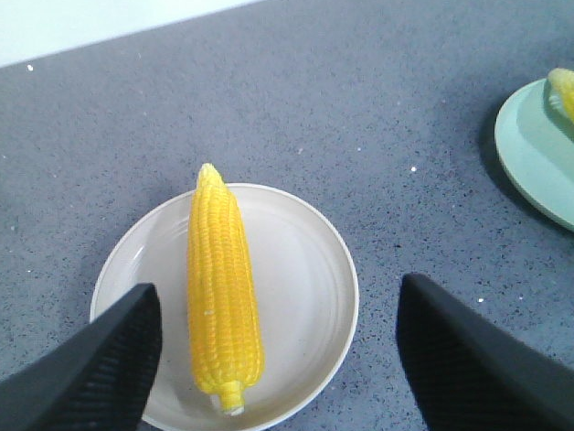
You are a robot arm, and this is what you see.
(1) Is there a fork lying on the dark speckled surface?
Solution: No, there is no fork on the surface.
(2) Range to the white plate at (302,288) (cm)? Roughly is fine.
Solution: 36
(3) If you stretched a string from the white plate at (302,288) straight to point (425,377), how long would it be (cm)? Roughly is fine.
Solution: 26
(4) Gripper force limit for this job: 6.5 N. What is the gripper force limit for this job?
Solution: The gripper force limit is 6.5 N.
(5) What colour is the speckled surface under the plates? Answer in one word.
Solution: Grey
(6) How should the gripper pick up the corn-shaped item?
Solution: Grip gently across its middle.
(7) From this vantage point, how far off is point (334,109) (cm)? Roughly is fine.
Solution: 48
